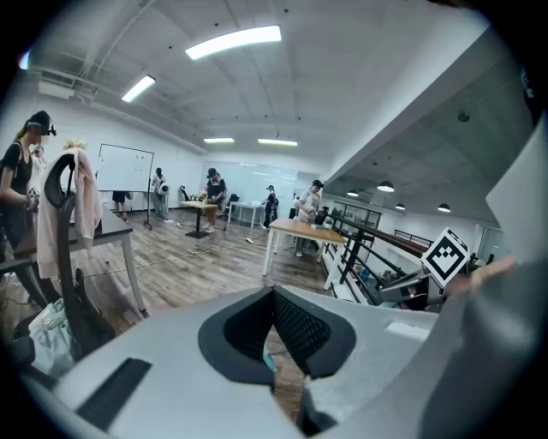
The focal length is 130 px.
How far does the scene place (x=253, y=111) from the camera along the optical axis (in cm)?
323.6

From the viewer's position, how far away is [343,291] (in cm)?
147.9

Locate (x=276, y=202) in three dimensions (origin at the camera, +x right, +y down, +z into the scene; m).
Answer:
(0.158, -0.647, 4.725)

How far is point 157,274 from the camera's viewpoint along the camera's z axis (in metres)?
1.188

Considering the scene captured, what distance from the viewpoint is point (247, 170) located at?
5.088 metres

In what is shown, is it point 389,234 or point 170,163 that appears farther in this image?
point 170,163

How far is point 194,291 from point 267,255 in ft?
3.228

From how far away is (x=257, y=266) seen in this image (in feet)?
6.576

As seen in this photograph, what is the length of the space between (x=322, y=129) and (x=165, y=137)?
5.501 meters

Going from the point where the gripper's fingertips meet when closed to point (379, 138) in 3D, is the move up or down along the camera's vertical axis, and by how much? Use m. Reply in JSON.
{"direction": "up", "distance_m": 1.102}

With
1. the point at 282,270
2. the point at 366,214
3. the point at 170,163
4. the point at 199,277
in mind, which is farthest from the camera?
the point at 366,214

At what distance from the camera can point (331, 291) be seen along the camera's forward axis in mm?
1616

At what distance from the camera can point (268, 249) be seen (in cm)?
169.5

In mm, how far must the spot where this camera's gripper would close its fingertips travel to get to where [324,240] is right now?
1576

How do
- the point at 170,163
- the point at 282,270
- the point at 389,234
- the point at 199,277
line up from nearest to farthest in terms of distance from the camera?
the point at 389,234, the point at 199,277, the point at 282,270, the point at 170,163

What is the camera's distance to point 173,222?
313.2cm

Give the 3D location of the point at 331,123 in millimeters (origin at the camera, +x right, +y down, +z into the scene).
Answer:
(1745, -2852, 3111)

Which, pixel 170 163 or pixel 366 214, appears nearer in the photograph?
pixel 170 163

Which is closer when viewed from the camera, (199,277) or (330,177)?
(199,277)

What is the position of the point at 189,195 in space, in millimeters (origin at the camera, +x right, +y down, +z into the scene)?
(-3768, -1110, 5249)

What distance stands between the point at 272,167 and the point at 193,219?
11.344 ft

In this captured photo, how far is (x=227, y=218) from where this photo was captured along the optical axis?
4917mm

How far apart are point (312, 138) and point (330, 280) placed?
4.563 meters

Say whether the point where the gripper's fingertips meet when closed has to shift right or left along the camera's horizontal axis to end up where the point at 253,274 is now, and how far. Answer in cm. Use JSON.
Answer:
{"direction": "left", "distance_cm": 27.5}

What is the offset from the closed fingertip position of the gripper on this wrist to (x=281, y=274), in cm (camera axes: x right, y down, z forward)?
(12.3, 77.8, 177.3)

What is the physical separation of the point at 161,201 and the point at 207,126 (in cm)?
331.1

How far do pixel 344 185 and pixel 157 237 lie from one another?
7598mm
